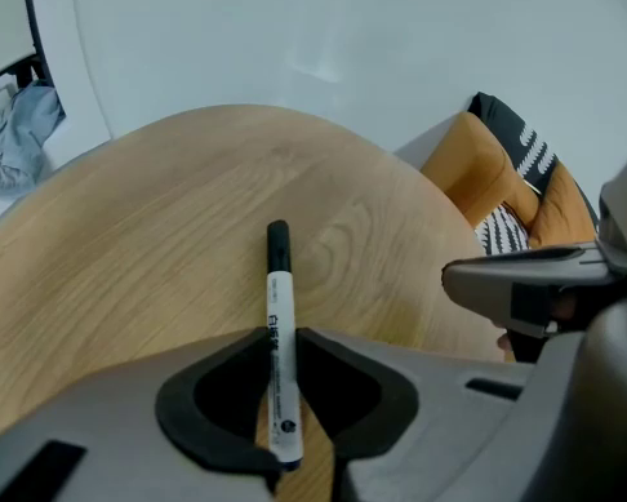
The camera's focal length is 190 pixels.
> Point to a marker, then give the depth in m.
(278, 296), 0.115 meters
